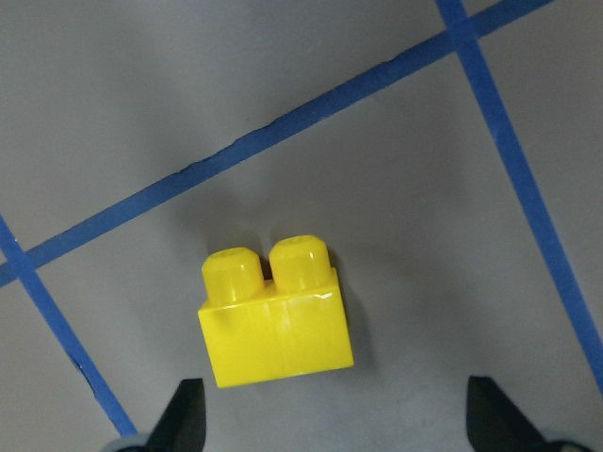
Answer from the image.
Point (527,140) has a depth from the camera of 7.8 inches.
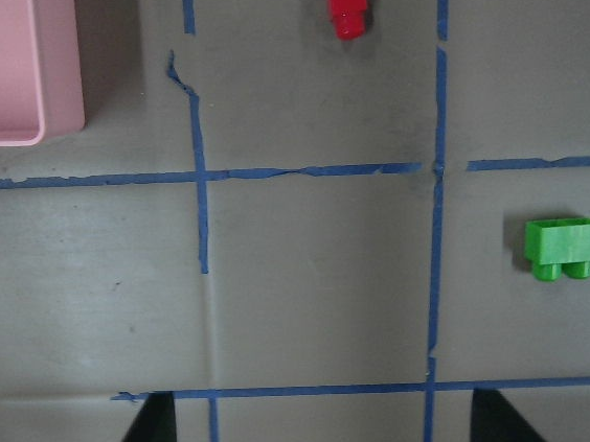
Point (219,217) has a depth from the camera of 19.4 inches.
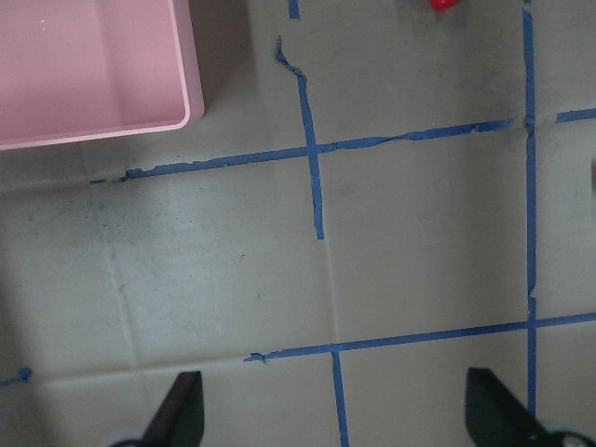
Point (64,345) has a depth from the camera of 20.8 inches.
